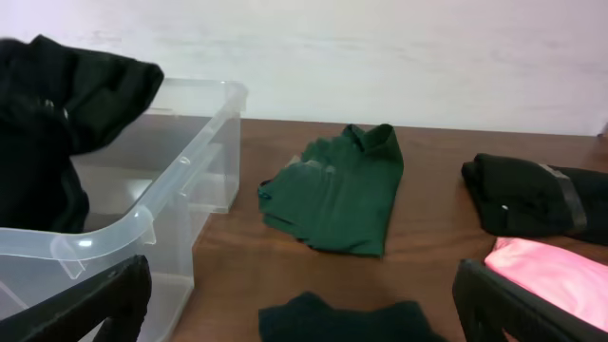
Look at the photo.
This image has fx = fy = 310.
### Would the dark garment at <537, 199> sit on the right once the photo is rotated through 180 degrees?
a) yes
b) no
b

### Which border of the image, left or right, is nearer to the dark garment at <537, 199>?
a) right
b) left
a

